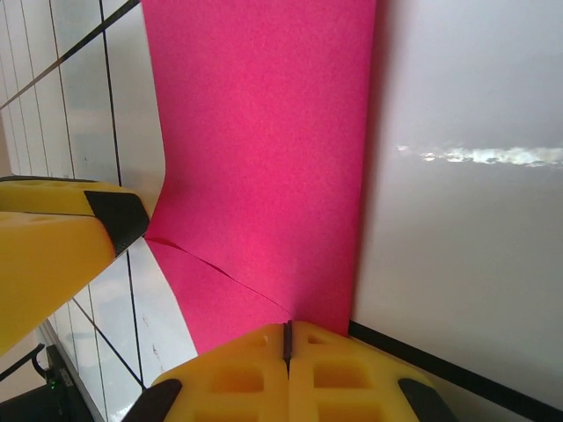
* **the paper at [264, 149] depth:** 0.09 metres.
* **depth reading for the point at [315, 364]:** 0.07 metres.
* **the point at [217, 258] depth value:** 0.12 metres.
